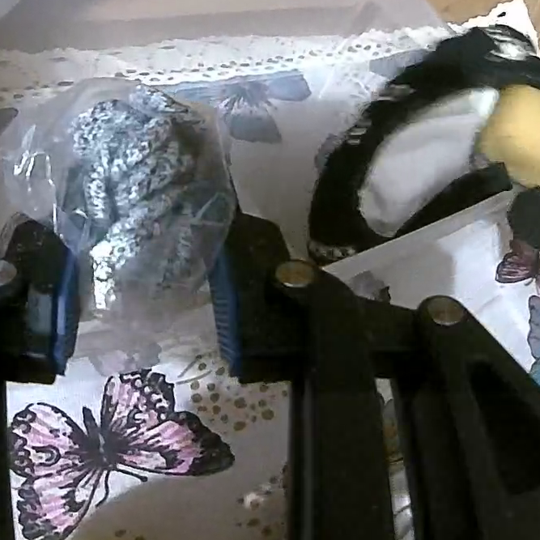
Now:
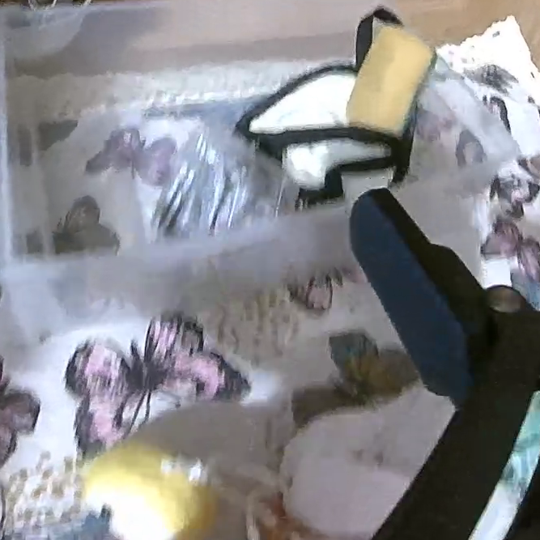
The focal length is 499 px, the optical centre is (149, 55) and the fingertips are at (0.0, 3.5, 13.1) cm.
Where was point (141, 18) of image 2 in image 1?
out of view
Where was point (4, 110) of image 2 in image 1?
out of view
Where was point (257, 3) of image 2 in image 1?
out of view
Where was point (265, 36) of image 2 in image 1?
[247, 8]
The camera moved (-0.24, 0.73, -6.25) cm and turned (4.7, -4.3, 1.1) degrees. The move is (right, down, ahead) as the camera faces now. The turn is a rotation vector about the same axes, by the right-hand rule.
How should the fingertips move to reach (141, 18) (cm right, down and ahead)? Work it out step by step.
Same point in image 1: out of view, so can't triangulate
Estimated depth ≈ 29.5 cm
Right of the camera = (x - centre x) · depth / focal length = (141 - 149) · 29.5 / 499 = -0.5 cm
Down from the camera = (y - centre y) · depth / focal length = (18 - 55) · 29.5 / 499 = -2.2 cm
From the fingertips = (right, down, depth) - fingertips = (-0.5, -2.2, 29.5) - (0.0, 3.5, 13.1) = (-0.5, -5.7, 16.4) cm
Between the fingers? no
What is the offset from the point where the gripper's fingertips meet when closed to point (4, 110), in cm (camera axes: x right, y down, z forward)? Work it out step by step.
Same point in image 1: out of view, so can't triangulate
Estimated depth ≈ 20.8 cm
Right of the camera ≈ -6.2 cm
Down from the camera ≈ 2.4 cm
From the fingertips = (right, down, depth) - fingertips = (-6.2, 2.4, 20.8) - (0.0, 3.5, 13.1) = (-6.2, -1.1, 7.7) cm
Between the fingers? no
